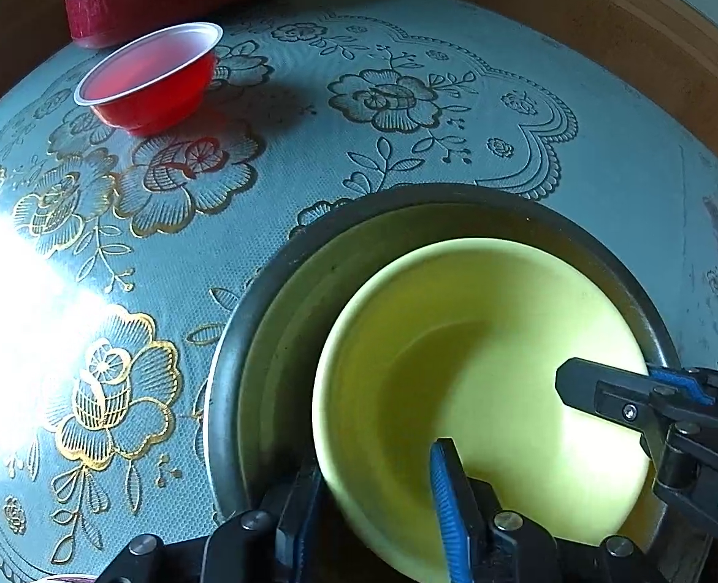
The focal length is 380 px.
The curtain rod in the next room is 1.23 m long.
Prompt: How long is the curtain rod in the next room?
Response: 1.23 m

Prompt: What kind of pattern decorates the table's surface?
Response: Flowers and leaves

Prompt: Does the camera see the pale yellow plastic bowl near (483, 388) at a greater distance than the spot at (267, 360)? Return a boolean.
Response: true

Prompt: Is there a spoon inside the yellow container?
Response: No, the yellow container is empty.

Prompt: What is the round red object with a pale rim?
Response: It is a small bowl.

